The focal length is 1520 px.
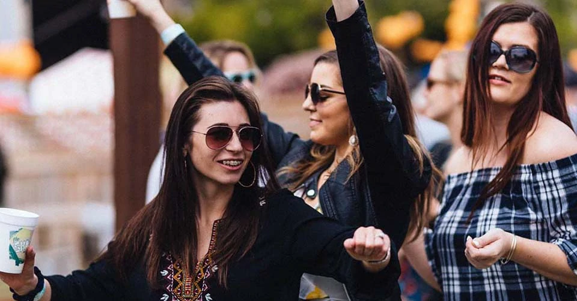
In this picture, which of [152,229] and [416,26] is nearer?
[152,229]

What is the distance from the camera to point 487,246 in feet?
14.7

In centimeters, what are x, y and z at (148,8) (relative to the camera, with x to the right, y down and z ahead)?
(-55, -56, 596)

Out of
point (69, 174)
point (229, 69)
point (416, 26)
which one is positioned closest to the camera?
point (229, 69)

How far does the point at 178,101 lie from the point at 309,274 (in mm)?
765

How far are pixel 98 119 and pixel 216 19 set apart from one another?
10.2m

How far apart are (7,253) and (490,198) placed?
5.66ft

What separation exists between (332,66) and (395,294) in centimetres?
84

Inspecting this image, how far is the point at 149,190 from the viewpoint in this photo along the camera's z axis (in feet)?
22.7

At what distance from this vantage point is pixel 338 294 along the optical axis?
4965mm

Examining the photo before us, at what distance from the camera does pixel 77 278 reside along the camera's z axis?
191 inches

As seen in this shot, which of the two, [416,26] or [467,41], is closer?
[467,41]

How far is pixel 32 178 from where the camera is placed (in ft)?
57.7

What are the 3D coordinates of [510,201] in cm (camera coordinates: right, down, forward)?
(76, 17, 518)

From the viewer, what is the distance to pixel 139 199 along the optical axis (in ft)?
25.4

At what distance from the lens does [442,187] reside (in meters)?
6.84

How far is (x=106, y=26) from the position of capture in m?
12.2

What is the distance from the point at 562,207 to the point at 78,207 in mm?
12287

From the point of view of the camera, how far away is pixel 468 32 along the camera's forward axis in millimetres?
15208

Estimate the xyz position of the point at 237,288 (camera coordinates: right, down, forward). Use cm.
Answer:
(-15, 40, 444)

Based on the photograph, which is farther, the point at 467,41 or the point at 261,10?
the point at 261,10

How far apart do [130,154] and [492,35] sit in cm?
290

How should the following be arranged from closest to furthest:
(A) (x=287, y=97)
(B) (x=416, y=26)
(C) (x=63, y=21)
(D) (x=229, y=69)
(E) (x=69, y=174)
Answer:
(D) (x=229, y=69) < (C) (x=63, y=21) < (E) (x=69, y=174) < (A) (x=287, y=97) < (B) (x=416, y=26)
